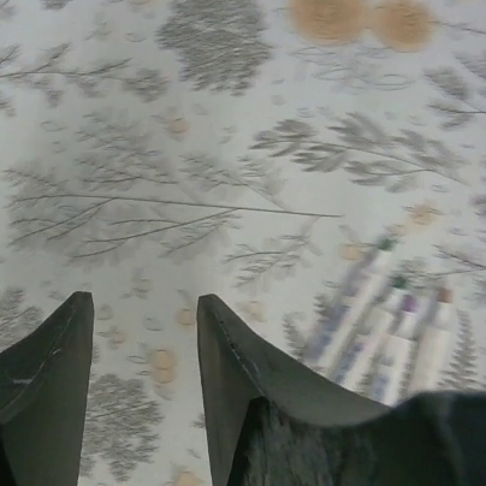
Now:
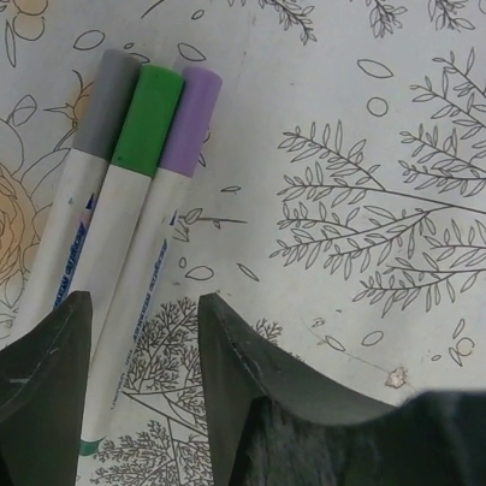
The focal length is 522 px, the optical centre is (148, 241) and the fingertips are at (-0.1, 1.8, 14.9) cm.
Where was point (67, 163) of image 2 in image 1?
out of view
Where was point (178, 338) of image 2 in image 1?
out of view
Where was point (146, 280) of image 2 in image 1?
out of view
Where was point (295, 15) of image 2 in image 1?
[0, 104]
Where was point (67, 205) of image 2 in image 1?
out of view
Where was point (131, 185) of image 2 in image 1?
out of view
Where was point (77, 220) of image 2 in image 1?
out of view
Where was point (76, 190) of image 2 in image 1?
out of view
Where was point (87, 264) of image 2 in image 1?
out of view
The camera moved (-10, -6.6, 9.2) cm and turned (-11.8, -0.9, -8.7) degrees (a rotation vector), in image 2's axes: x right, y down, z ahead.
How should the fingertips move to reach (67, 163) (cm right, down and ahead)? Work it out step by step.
Same point in image 1: out of view, so can't triangulate
Depth ~ 15.4 cm
Right of the camera = (x - centre x) * depth / focal length = (67 - 148) * 15.4 / 522 = -2.4 cm
Down from the camera = (y - centre y) * depth / focal length = (163 - 241) * 15.4 / 522 = -2.3 cm
From the fingertips = (right, down, depth) - fingertips = (-2.4, -2.3, 15.4) - (-0.1, 1.8, 14.9) = (-2.3, -4.1, 0.5) cm
Between the fingers? no
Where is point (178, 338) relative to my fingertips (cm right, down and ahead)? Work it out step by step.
Same point in image 1: out of view, so can't triangulate
Depth ~ 16.7 cm
Right of the camera = (x - centre x) * depth / focal length = (178 - 148) * 16.7 / 522 = 1.0 cm
Down from the camera = (y - centre y) * depth / focal length = (338 - 241) * 16.7 / 522 = 3.1 cm
From the fingertips = (right, down, depth) - fingertips = (1.0, 3.1, 16.7) - (-0.1, 1.8, 14.9) = (1.1, 1.3, 1.8) cm
Between the fingers? no
